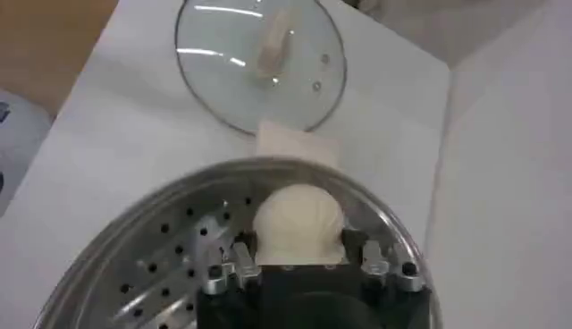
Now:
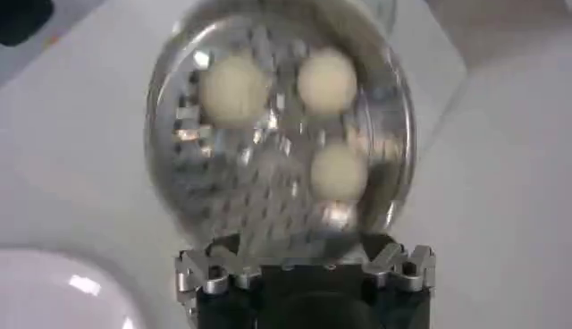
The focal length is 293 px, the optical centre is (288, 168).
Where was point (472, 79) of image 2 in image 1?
[458, 72]
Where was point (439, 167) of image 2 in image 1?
[462, 201]
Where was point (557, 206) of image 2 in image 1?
out of view
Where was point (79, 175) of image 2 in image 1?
out of view
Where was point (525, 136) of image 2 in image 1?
[556, 146]
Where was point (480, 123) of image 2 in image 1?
[490, 133]
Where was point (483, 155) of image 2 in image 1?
[511, 179]
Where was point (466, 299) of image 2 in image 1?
out of view
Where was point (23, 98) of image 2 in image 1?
out of view
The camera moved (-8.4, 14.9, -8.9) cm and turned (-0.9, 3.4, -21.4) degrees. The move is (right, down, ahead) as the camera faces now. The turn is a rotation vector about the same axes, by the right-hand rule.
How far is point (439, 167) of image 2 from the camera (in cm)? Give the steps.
In image 1: (462, 201)
Lens distortion: small
With the camera's turn undone = (462, 201) rotated by (0.9, -3.4, 21.4) degrees = (417, 251)
Shift in y = 251 − 167 = 84 px
Pixels from centre = 251 − 168 = 83 px
Depth = (focal length × move down − pixels from centre × move ahead) ÷ shift = (293 × 14.9 − 83 × (-8.9)) ÷ 84 = (4365.7 − (-738.7)) ÷ 84 = 5104.4 ÷ 84 = 60.8 cm
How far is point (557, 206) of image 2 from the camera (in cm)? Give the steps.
In image 1: out of view, so can't triangulate
Estimated depth ≈ 39.1 cm
